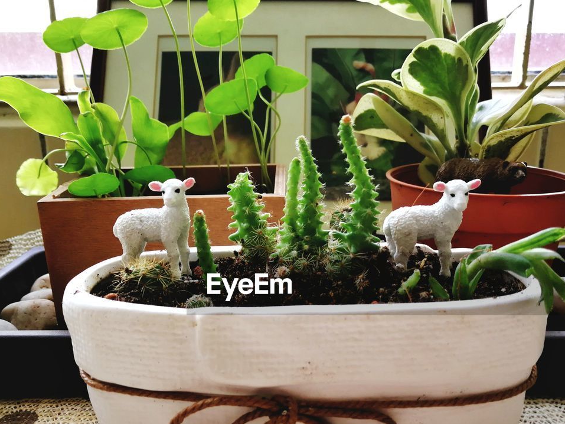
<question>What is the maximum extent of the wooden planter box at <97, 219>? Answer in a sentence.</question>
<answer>The overall length of the wooden planter box at <97, 219> works out to 5.5 inches.</answer>
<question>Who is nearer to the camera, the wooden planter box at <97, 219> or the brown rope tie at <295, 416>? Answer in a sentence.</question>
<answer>In the comparison between the wooden planter box at <97, 219> and the brown rope tie at <295, 416>, the closer to the camera is the brown rope tie.</answer>
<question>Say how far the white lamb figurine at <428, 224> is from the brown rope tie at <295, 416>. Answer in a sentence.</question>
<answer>From the white lamb figurine at <428, 224> to the brown rope tie at <295, 416> it is 4.0 inches.</answer>
